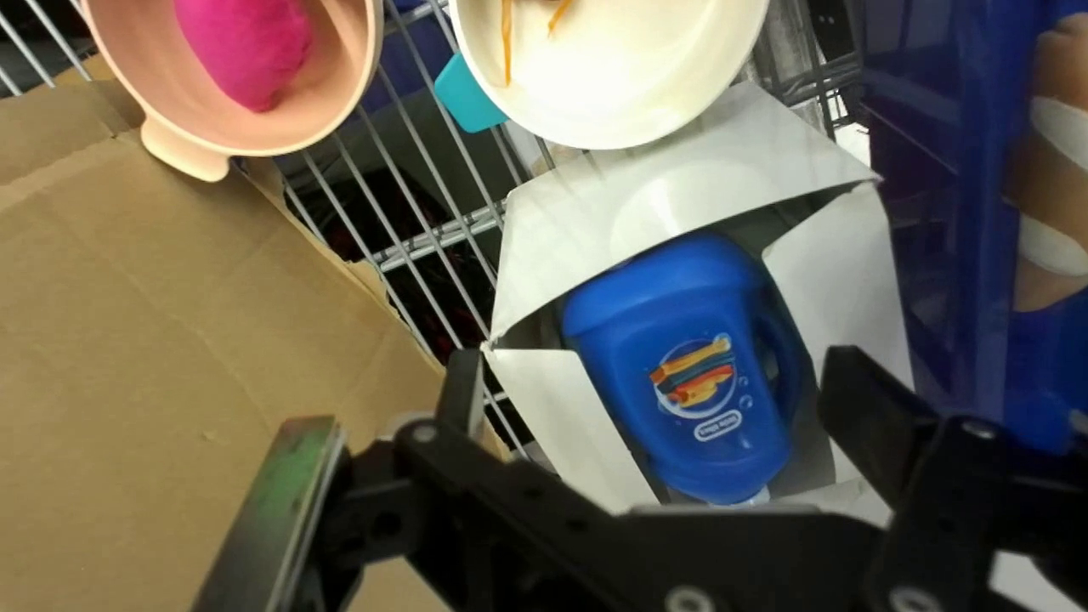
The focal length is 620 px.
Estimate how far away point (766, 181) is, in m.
0.222
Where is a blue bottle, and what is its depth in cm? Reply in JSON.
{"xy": [670, 320], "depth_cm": 21.3}
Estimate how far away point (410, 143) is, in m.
0.336
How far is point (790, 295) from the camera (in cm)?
20.8
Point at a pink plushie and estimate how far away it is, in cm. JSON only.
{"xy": [247, 35], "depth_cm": 25.1}
